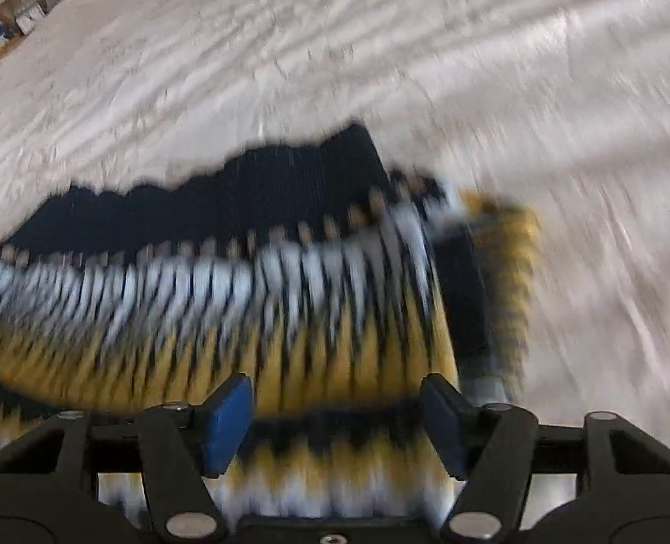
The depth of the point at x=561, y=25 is 29 centimeters.
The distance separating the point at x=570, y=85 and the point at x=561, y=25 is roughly 8 centimeters.
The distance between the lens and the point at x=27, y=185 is 42 centimeters.
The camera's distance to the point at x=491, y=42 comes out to 30 centimeters.
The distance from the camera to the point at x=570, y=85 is 25 centimeters.
